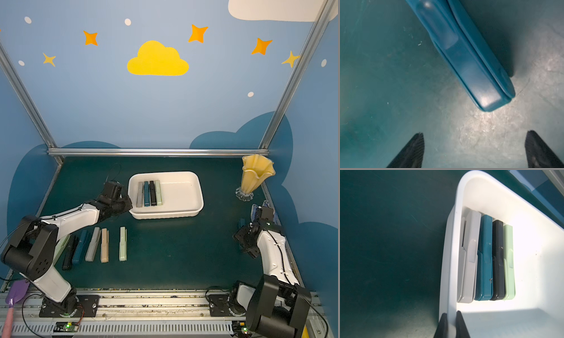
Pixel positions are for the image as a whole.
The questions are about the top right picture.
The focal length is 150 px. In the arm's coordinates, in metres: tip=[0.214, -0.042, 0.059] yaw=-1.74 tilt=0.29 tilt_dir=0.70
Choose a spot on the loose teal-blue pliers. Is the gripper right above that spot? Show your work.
Loose teal-blue pliers: pixel (444, 32)
Going straight down, the gripper lands at: (484, 104)
Error right in the image ≈ -0.024 m
Error up in the image ≈ 0.066 m
Image right, in the arm's axes = (cos(yaw), sin(yaw)) = (cos(-1.74), sin(-1.74)) = (-0.168, -0.986)
Image up, in the arm's axes = (-sin(yaw), cos(yaw)) = (0.986, -0.168)
Move = error right · image right + error up · image up = -0.024 · (-0.168, -0.986) + 0.066 · (0.986, -0.168) = (0.069, 0.013) m
Goal = tip + move = (0.214, -0.042) + (0.069, 0.013) = (0.283, -0.029) m
Distance to move = √(0.069² + 0.013²) = 0.070 m
Lined up (within 0.02 m)? 0.070 ≥ 0.02, so no
